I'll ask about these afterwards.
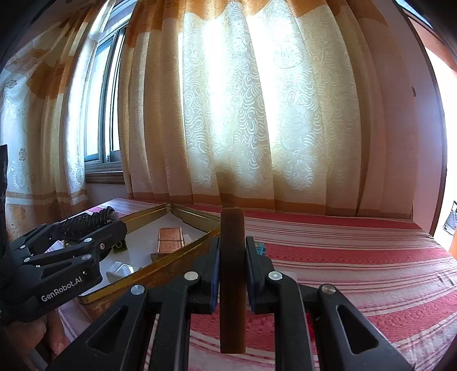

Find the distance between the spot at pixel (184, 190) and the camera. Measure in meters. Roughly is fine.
0.56 meters
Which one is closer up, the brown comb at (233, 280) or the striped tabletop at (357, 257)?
the brown comb
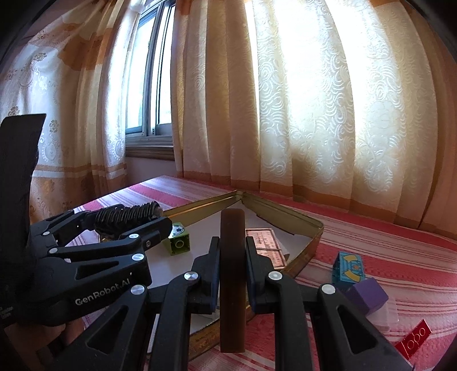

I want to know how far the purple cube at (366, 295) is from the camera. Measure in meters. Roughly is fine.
0.12 meters
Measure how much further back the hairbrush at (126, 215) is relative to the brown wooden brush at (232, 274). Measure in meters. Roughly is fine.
0.04 meters
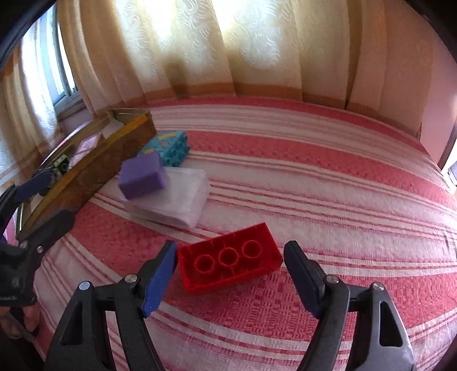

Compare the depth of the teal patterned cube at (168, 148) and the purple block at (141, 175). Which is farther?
the teal patterned cube
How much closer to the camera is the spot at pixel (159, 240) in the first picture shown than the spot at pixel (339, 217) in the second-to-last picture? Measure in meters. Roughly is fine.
0.11 meters
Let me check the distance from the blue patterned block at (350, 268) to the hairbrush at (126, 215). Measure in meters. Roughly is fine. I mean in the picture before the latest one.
0.26 meters
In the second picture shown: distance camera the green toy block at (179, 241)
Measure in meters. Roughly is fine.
0.24 meters
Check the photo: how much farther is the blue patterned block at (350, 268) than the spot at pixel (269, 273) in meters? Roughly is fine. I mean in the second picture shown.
0.10 meters
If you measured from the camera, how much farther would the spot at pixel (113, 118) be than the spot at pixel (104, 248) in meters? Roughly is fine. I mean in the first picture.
0.68 meters
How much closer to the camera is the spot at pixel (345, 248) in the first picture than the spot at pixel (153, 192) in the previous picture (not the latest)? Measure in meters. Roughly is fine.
0.19 meters
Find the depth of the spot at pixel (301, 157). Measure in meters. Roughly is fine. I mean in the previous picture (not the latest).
0.43 meters
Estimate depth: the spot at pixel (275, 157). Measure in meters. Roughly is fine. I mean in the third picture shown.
0.20 meters
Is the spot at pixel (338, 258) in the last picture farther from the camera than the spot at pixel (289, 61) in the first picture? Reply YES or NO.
NO
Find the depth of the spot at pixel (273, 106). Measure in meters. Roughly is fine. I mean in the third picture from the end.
0.42 meters
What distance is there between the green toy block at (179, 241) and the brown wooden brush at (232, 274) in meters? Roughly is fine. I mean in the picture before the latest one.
0.16 meters
